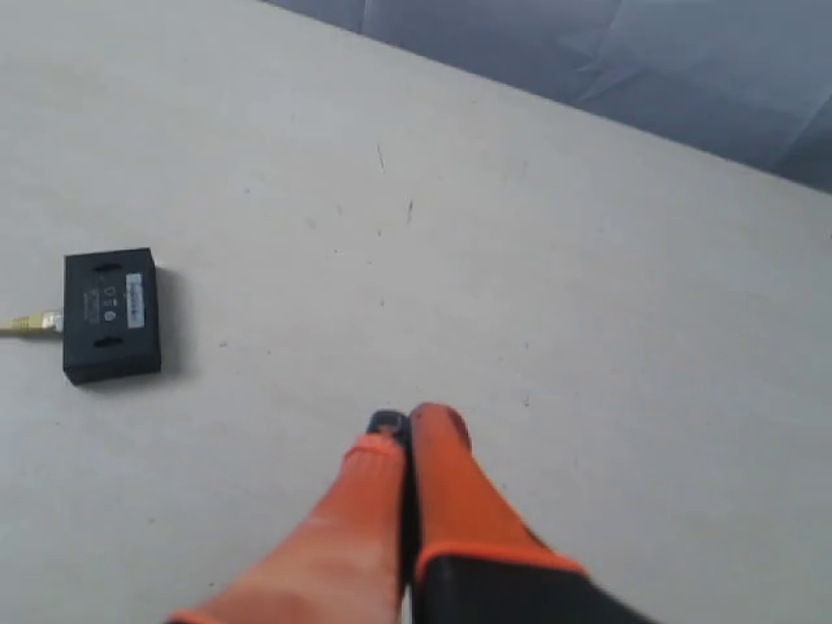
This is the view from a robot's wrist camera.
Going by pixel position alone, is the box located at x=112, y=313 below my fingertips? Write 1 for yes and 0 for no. 0.
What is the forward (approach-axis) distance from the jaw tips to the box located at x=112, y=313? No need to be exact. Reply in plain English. Along the gripper's pointing direction, the box located at x=112, y=313 lies ahead of the fingertips by 28 centimetres.
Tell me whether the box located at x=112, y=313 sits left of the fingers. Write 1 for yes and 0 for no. 1
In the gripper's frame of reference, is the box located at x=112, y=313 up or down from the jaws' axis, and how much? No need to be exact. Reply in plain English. The gripper's vertical error to the box located at x=112, y=313, expressed in its own frame, is 9 centimetres down.
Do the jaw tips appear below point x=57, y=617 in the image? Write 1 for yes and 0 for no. 0.
